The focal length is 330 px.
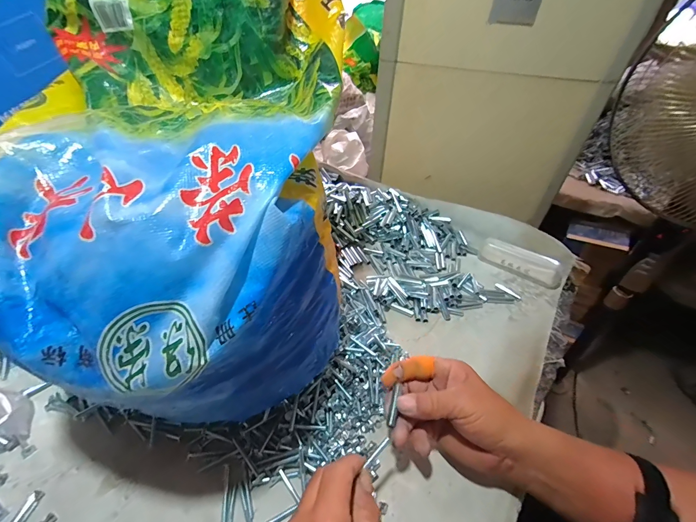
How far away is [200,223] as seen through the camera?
0.739 feet

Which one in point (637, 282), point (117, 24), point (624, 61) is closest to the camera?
point (117, 24)

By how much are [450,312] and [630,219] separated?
1105 millimetres

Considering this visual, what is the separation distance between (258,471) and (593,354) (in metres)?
1.35

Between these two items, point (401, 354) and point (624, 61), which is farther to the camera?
point (624, 61)

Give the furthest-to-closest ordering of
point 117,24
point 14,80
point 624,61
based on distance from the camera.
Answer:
point 624,61 > point 14,80 > point 117,24

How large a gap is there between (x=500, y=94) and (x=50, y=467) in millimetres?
990

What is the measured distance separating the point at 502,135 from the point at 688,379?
130.0cm

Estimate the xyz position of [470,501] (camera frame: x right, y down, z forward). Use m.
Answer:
(0.130, 0.255, 0.345)

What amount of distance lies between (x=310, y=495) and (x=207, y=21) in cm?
47.0

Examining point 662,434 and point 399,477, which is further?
point 662,434

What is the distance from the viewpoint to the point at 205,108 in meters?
0.30

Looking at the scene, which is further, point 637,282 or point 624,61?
point 637,282

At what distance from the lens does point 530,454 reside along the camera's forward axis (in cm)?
31.3

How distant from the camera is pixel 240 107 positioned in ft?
0.98

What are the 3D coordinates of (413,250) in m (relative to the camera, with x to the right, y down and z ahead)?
(0.129, -0.020, 0.650)

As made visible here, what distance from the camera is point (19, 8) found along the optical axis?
1.490 feet

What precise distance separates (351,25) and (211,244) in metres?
1.56

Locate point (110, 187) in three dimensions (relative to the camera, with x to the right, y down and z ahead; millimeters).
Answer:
(-160, -49, 220)

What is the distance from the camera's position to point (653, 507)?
0.967 feet

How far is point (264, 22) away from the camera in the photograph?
0.36 metres

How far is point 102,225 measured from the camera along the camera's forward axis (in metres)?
0.21

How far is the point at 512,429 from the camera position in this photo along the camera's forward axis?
0.32m
